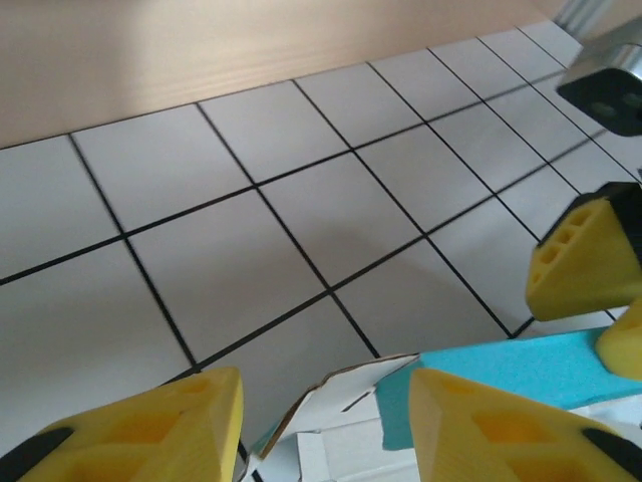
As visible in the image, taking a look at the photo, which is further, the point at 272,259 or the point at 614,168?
the point at 614,168

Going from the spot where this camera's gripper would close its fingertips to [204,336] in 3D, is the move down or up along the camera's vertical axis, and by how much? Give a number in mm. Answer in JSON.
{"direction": "down", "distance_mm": 22}

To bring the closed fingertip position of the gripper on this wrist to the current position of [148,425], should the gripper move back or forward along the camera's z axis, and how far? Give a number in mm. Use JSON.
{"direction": "back", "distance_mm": 22}

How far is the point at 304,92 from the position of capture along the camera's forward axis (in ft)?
1.239

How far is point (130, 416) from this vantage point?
2.76 inches

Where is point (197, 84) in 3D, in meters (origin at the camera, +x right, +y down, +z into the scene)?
(-0.099, -0.129, 0.322)

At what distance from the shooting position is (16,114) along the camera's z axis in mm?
256

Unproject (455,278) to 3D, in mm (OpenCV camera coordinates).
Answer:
(106, 27, 308)

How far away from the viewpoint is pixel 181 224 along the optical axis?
0.273m

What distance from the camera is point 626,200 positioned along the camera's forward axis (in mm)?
185

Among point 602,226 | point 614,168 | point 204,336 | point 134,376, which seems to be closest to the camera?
point 602,226

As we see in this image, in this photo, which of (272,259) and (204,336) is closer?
(204,336)

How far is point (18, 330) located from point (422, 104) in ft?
1.280

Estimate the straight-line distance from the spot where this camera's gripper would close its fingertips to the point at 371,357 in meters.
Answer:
0.172

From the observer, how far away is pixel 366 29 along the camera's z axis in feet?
1.275

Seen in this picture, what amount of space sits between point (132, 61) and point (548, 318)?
0.303 metres

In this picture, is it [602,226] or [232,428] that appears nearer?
[232,428]

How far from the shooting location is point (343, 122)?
369 millimetres

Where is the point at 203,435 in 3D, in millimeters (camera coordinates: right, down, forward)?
(-19, 32, 66)

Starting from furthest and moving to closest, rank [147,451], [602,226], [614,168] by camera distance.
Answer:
1. [614,168]
2. [602,226]
3. [147,451]

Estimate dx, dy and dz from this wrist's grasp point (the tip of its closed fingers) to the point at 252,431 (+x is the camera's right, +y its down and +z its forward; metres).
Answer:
(-0.038, 0.070, 0.124)

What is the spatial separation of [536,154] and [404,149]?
0.526ft

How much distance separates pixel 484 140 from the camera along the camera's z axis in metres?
0.411

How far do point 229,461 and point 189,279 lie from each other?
0.184m

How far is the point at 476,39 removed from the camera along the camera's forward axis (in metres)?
0.522

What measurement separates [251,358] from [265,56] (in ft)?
0.827

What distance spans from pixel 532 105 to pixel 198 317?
0.451 m
